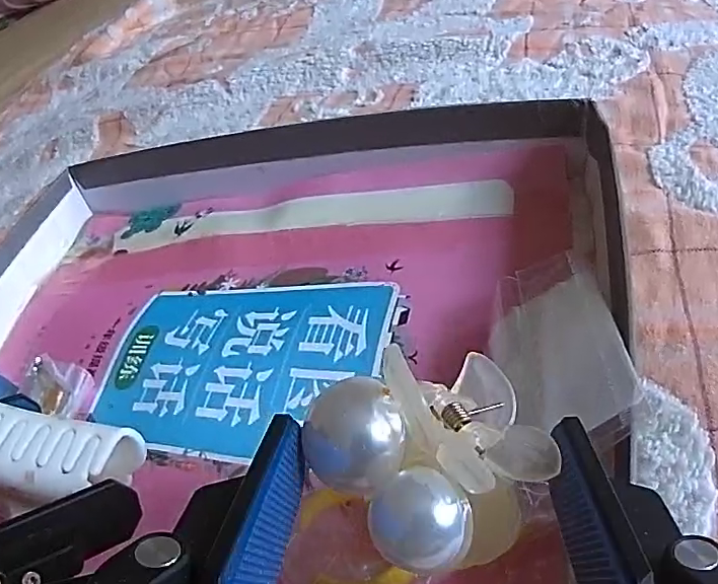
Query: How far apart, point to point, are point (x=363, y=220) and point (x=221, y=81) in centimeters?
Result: 25 centimetres
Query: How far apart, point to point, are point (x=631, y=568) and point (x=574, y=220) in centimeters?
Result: 19 centimetres
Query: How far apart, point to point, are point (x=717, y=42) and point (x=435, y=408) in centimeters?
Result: 35 centimetres
